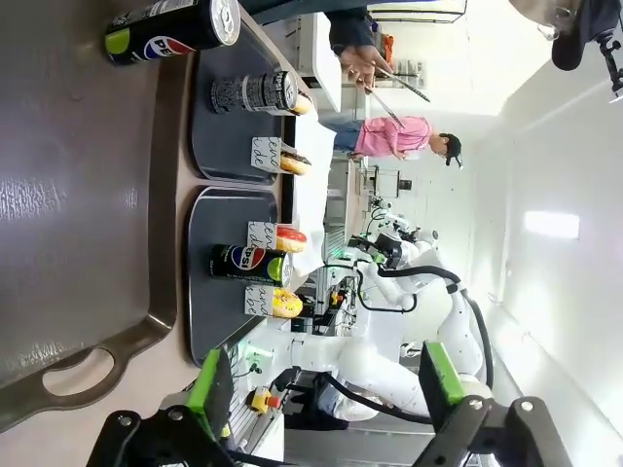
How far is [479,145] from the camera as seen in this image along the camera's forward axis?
4.12 m

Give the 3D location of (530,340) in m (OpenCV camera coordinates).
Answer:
(2.117, 0.987, 2.860)

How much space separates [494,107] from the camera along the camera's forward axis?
3.56 meters

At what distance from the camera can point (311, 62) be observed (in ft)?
3.62

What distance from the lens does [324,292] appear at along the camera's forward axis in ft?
8.49

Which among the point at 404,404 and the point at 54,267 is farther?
the point at 404,404

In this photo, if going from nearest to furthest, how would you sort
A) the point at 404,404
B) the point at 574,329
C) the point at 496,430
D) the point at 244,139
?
the point at 496,430 < the point at 244,139 < the point at 404,404 < the point at 574,329

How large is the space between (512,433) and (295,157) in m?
0.61

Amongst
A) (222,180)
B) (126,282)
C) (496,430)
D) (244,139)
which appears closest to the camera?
(496,430)

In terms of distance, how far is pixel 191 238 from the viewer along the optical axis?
1.441ft

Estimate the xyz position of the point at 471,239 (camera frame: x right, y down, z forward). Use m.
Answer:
(2.126, 0.024, 4.353)

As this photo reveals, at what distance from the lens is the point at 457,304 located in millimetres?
948

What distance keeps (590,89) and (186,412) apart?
3.35 m

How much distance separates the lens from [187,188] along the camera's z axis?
0.42 meters

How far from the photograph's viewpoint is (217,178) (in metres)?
0.49

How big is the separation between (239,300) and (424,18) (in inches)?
167.30

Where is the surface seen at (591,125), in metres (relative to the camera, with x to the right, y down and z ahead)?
(2.296, -0.925, 2.128)

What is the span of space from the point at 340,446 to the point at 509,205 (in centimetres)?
335.0

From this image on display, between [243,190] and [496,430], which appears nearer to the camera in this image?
[496,430]

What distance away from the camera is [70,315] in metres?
0.25

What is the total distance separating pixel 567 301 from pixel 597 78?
1.90 m

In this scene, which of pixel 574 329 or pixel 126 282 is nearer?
pixel 126 282

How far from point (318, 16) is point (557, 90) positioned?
9.335ft
